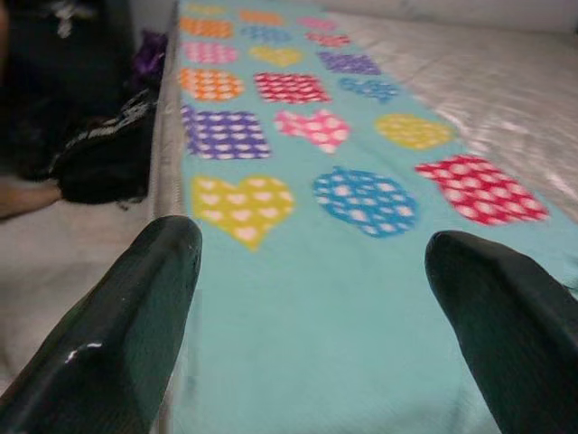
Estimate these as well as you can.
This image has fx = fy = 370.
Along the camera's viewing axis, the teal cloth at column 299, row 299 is 30.9 centimeters out.
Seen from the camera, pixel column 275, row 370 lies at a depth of 25.8 centimeters.
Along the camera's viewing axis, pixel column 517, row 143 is 64.0 centimeters out.
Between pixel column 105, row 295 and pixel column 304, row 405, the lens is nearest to pixel column 105, row 295.
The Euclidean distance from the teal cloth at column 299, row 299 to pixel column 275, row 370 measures 6.7 centimeters.
